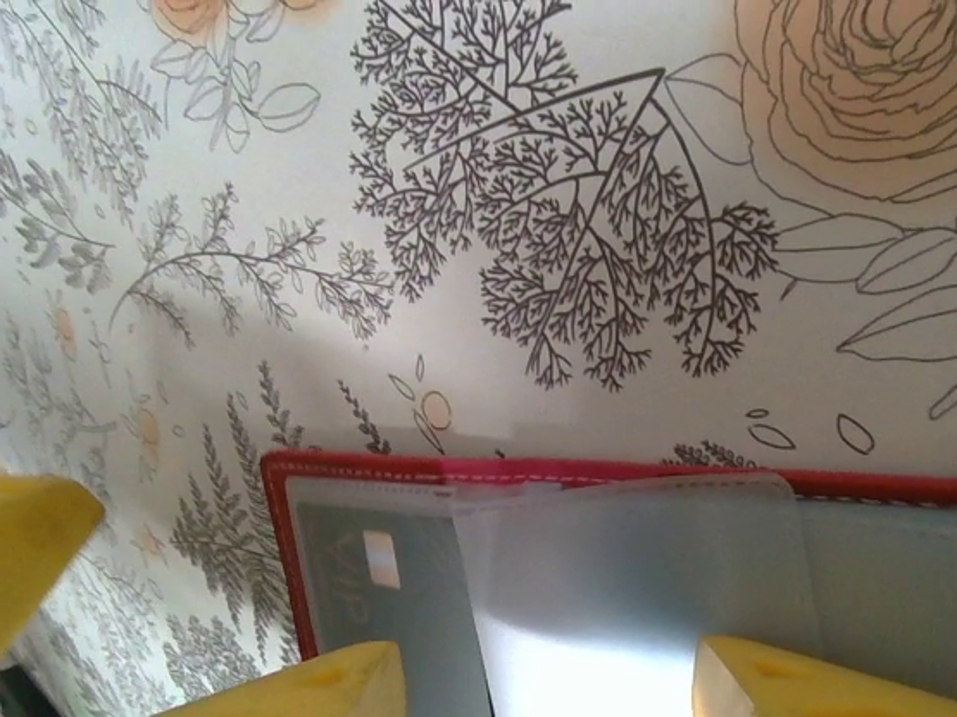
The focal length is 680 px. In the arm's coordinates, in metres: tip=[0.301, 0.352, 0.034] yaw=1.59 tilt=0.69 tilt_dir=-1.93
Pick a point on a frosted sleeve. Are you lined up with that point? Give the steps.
Frosted sleeve: at (675, 535)
Where the gripper would land if lowered vertically: (603, 628)
Gap right in the image ≈ 0.011 m
Gap up in the image ≈ 0.018 m
Image right, in the arm's axes = (cos(yaw), sin(yaw)) = (cos(1.59), sin(1.59)) = (-0.019, 1.000)
Image up, in the arm's axes = (-sin(yaw), cos(yaw)) = (-1.000, -0.019)
Move = gap right × image right + gap up × image up = 0.011 × (-0.019, 1.000) + 0.018 × (-1.000, -0.019) = (-0.018, 0.011) m
Target = tip + move = (0.301, 0.352) + (-0.018, 0.011) = (0.283, 0.363) m
Length of the move = √((-0.018)² + 0.011²) = 0.021 m
Lined up (within 0.02 m)? 0.021 ≥ 0.02, so no
